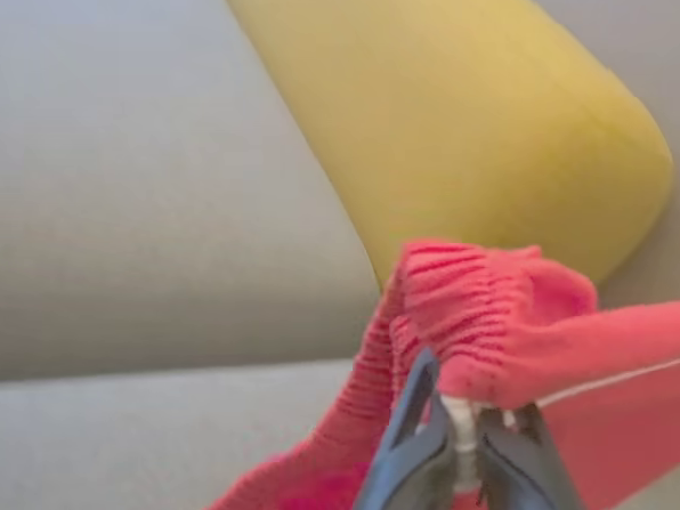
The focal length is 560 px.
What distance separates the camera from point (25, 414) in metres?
0.393

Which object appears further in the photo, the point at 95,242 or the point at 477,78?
the point at 477,78

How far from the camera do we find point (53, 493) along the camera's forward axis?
349 millimetres

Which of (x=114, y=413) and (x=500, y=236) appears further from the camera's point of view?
(x=500, y=236)

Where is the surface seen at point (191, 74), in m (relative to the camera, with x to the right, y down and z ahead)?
(-0.209, -0.260, 0.902)

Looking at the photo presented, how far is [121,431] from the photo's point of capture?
0.402 metres

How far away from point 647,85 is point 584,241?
316 millimetres

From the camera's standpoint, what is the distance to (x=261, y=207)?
2.370 feet

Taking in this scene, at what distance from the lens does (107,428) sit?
402mm

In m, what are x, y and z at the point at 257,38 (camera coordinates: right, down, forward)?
(-0.154, -0.427, 1.207)

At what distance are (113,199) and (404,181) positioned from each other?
360mm

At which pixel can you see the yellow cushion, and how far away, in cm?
[439, 83], 77.0 cm

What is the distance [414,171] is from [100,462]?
0.534m

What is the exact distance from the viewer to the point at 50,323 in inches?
20.41

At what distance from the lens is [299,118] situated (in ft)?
3.379

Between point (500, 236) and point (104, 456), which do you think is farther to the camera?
point (500, 236)

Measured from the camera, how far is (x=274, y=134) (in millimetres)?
899

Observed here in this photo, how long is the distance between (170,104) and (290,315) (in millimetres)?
339
